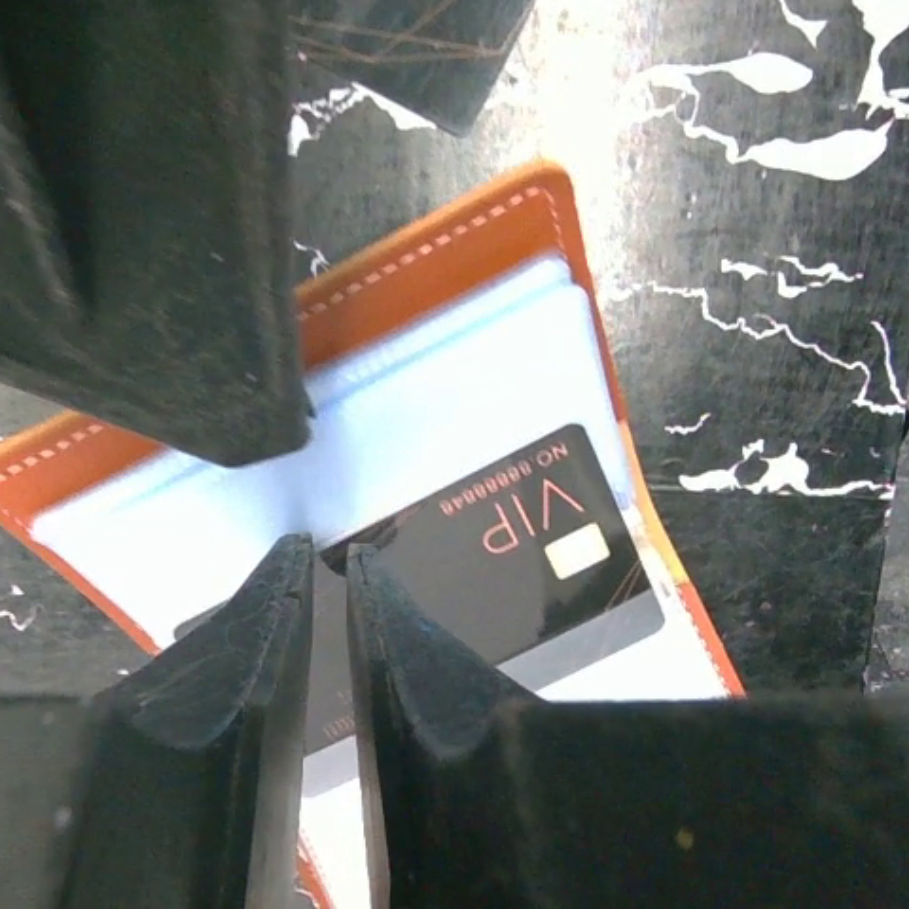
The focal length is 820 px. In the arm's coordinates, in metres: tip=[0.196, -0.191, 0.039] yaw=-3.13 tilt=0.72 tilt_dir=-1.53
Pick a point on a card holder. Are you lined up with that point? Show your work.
Card holder: at (466, 468)
Going straight down, the gripper lands at: (324, 559)
Gap right in the image ≈ 0.025 m
Gap up in the image ≈ 0.018 m
Image right, in the arm's axes = (cos(yaw), sin(yaw)) = (cos(-3.13), sin(-3.13)) = (-1.000, -0.012)
Image up, in the arm's axes = (-sin(yaw), cos(yaw)) = (0.012, -1.000)
Move = gap right × image right + gap up × image up = 0.025 × (-1.000, -0.012) + 0.018 × (0.012, -1.000) = (-0.025, -0.018) m
New position = tip + move = (0.196, -0.191) + (-0.025, -0.018) = (0.171, -0.209) m
Distance to move = √((-0.025)² + (-0.018)²) = 0.031 m
Lined up (within 0.02 m)? 0.031 ≥ 0.02, so no
